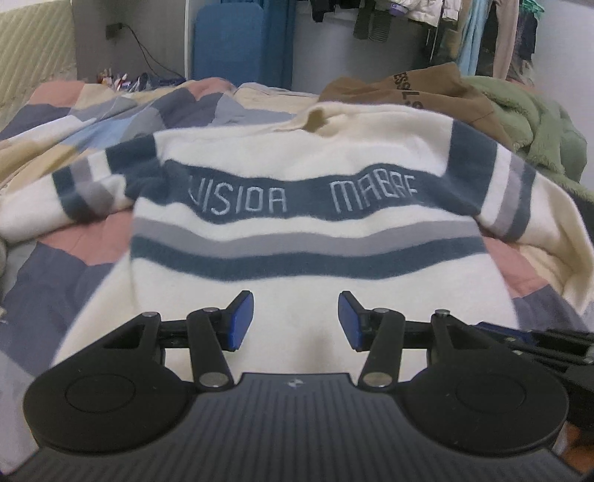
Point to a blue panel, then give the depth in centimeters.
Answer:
(230, 44), 122.8 centimeters

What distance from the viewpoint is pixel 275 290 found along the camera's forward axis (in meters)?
0.24

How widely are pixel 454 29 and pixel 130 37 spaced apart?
188.8cm

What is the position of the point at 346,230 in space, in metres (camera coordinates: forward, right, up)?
(0.315, 0.054, 0.003)

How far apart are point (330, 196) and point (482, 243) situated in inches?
8.38

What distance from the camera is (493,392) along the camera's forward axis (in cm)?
4.6

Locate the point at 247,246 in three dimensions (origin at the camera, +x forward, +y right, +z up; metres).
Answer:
(0.273, -0.051, -0.013)

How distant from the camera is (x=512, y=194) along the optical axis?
1.222ft

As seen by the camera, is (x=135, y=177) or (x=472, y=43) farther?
(x=472, y=43)

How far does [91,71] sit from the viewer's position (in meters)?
0.99

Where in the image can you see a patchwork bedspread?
(55,296)

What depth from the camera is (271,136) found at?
421mm

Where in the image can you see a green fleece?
[538, 122]

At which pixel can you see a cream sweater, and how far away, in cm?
[297, 222], 31.0 cm

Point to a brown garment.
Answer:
(426, 88)

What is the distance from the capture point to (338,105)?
48.1 centimetres

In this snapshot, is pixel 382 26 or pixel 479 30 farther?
pixel 382 26

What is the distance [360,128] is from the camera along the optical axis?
19.00 inches

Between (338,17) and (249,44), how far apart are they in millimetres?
1113

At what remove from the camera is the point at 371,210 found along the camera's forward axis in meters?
0.33

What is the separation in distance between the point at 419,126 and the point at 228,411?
0.51 metres

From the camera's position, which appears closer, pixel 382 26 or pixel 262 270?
pixel 262 270
